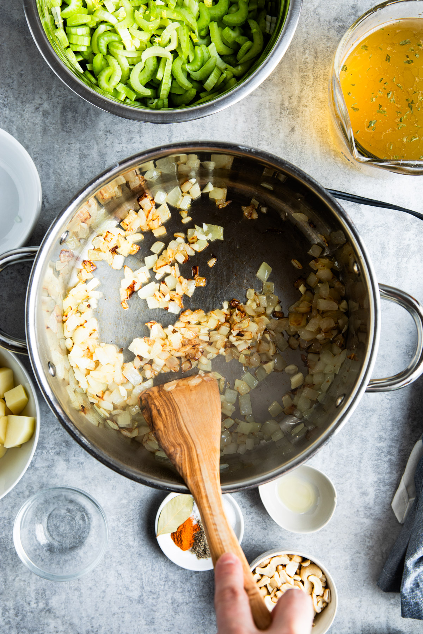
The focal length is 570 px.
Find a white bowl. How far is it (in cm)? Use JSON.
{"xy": [188, 555], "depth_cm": 55.2}
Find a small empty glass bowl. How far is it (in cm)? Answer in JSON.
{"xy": [60, 533], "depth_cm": 58.1}
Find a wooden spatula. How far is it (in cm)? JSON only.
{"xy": [200, 462], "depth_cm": 44.9}
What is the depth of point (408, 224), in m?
0.553
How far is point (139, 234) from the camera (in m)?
0.541
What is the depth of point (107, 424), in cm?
51.3
